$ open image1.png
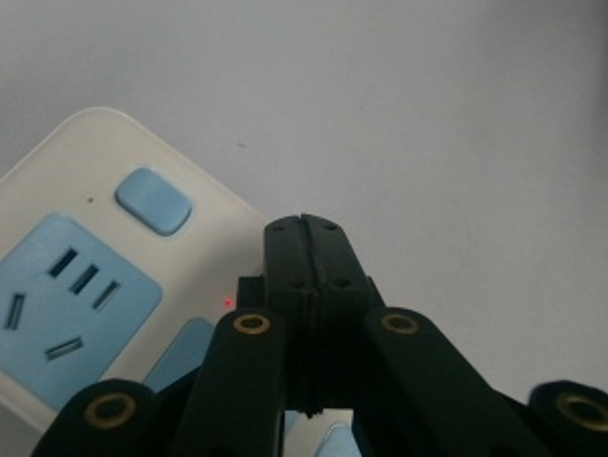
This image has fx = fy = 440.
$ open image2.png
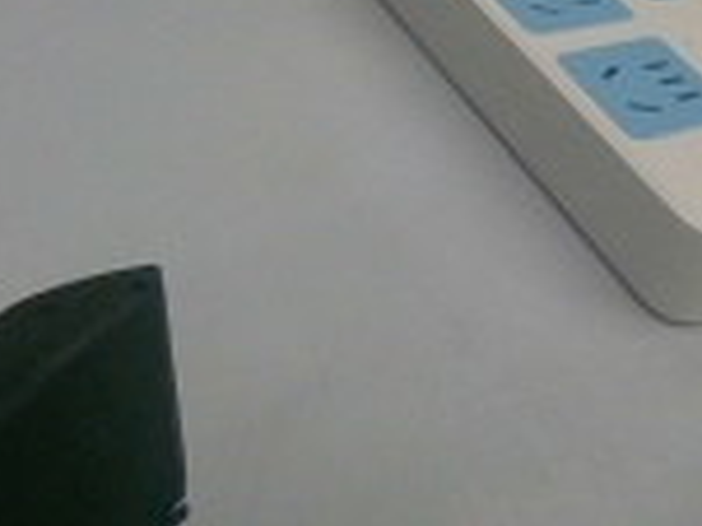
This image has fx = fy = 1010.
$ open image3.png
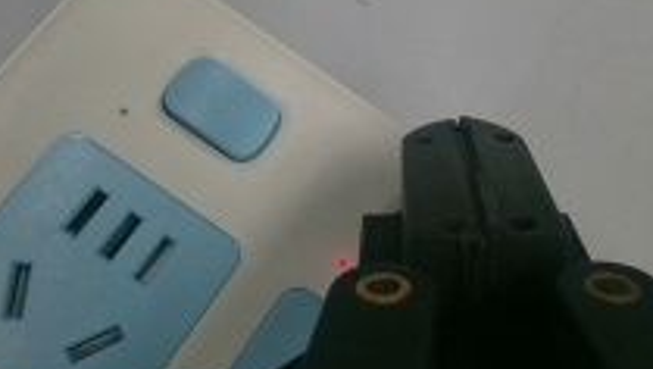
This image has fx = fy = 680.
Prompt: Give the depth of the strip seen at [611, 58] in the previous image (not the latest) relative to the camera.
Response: Relative to the camera, the strip seen at [611, 58] in the previous image (not the latest) sits at a depth of 24 cm.

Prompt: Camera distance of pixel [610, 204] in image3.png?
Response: The range from the camera to pixel [610, 204] in image3.png is 15 cm.

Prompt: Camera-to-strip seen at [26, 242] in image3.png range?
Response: The depth of the strip seen at [26, 242] in image3.png is 11 cm.

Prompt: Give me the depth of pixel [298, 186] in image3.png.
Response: In camera coordinates, pixel [298, 186] in image3.png has a depth of 11 cm.

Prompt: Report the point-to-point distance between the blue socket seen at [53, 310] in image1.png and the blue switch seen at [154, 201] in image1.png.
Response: Between the blue socket seen at [53, 310] in image1.png and the blue switch seen at [154, 201] in image1.png, the distance is 3 cm.

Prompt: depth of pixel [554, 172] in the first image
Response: The photo places pixel [554, 172] in the first image at a depth of 19 cm.

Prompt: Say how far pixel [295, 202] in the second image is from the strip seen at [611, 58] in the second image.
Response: The Euclidean distance from pixel [295, 202] in the second image to the strip seen at [611, 58] in the second image measures 8 cm.

